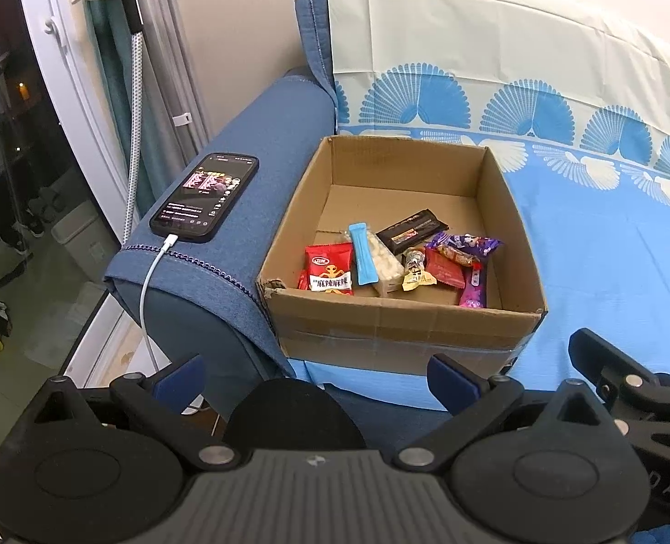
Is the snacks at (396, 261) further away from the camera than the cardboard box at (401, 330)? Yes.
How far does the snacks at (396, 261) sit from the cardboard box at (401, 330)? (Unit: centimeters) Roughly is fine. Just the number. 13
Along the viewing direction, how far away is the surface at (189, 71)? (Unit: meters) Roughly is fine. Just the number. 0.89
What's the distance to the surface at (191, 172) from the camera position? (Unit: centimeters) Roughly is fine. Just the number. 39
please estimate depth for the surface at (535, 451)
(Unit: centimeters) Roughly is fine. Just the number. 5
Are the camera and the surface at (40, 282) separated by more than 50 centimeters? Yes.
